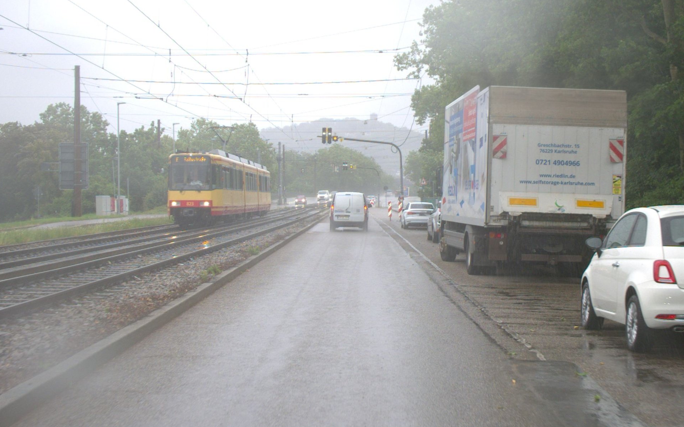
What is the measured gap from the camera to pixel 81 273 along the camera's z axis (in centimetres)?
2363

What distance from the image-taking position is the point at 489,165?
2299 cm

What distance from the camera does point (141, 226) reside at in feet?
177

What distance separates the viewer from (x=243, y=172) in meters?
64.0

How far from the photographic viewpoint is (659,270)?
12243 mm

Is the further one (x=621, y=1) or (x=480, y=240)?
(x=621, y=1)

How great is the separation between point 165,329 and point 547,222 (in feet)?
33.9

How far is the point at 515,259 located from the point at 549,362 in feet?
6.37

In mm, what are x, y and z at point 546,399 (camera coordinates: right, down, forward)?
(3668, 3331, 22065)

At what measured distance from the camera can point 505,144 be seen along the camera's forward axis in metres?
22.2

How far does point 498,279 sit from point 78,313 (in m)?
10.7

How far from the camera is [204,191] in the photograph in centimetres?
5751

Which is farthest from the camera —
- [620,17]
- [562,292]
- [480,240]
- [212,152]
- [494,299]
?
[212,152]

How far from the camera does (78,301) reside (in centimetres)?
1692

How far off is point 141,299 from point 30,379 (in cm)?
773

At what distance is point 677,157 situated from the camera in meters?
35.3

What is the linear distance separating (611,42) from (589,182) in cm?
1722

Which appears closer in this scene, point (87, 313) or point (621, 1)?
point (87, 313)

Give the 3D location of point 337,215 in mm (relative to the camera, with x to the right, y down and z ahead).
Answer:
(-196, 74, 55053)

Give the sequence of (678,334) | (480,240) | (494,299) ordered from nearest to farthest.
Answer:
(678,334) < (494,299) < (480,240)

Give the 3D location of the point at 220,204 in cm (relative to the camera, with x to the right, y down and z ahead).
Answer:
(-572, -42, 5759)

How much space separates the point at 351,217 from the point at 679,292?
142ft
